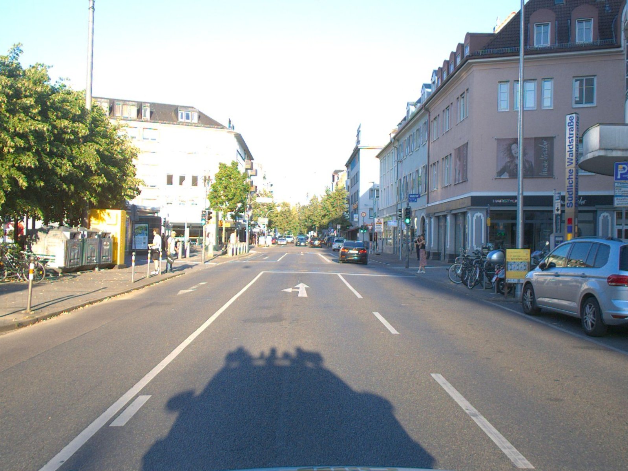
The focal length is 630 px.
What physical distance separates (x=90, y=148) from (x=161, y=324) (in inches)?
593

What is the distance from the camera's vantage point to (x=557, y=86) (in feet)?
112

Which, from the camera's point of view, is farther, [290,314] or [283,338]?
[290,314]

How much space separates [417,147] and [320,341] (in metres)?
45.2

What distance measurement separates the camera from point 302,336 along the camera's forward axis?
962 cm

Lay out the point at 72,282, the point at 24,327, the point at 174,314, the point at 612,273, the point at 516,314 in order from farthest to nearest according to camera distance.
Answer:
1. the point at 72,282
2. the point at 516,314
3. the point at 174,314
4. the point at 24,327
5. the point at 612,273

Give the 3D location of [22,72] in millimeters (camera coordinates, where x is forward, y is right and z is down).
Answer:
(21569, -9927, -5284)

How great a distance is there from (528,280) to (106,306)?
30.4ft

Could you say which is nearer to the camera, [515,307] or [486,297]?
[515,307]

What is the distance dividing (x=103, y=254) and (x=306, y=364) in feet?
65.6

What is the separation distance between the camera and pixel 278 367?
23.6 feet

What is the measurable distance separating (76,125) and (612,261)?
779 inches

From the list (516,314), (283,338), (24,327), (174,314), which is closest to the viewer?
(283,338)

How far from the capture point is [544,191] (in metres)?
34.1

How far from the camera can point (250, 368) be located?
23.7ft

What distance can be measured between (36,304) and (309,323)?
6500 millimetres

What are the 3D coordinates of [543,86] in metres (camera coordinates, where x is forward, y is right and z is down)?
(34.45, 12.52, -7.71)

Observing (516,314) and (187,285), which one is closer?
(516,314)

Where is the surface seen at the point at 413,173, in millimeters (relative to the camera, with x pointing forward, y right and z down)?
(54571, 8535, -5088)

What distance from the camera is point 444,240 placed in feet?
142

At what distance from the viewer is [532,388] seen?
6525 mm

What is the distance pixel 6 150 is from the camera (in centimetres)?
1897

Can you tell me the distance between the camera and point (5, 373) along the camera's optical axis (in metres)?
7.30
